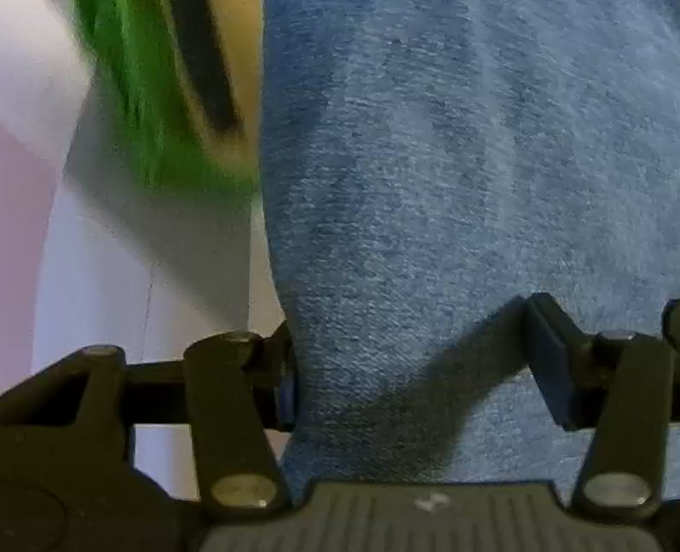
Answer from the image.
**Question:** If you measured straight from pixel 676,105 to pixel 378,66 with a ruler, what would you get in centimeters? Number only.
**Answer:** 10.8

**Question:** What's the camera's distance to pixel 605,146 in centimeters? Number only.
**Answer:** 15.2

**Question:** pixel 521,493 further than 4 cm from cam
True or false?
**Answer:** true

